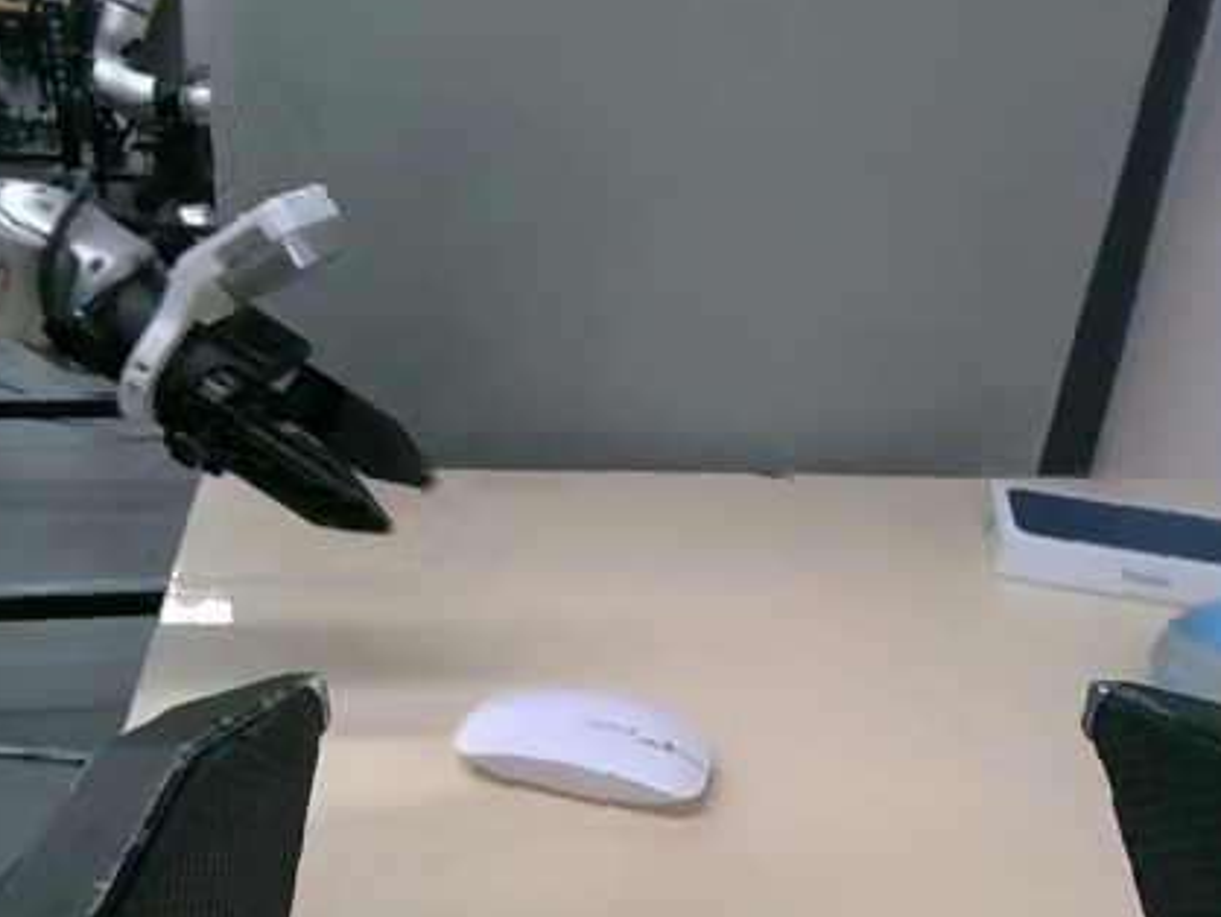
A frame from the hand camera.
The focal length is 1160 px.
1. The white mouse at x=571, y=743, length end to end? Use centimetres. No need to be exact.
Around 10 centimeters
